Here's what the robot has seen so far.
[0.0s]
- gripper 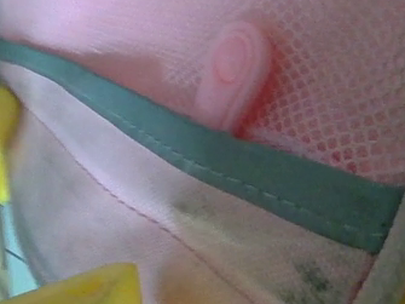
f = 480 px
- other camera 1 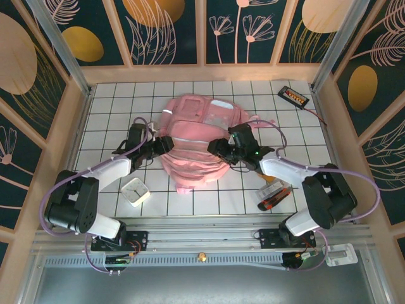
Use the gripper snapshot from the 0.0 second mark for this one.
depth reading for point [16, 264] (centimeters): 60
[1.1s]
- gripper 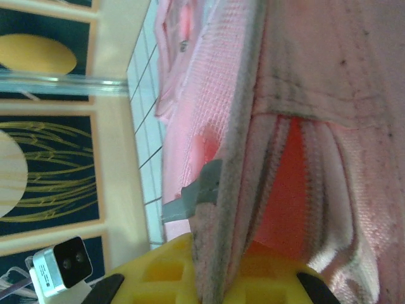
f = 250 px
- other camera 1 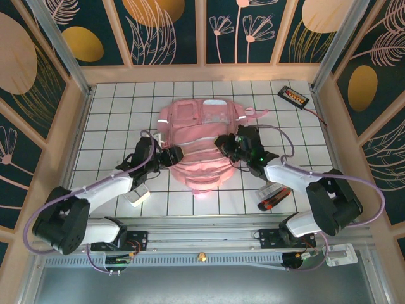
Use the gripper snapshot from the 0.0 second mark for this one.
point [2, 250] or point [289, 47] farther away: point [2, 250]
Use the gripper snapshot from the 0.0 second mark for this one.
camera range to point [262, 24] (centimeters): 10
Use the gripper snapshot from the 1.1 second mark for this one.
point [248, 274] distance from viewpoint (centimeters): 6
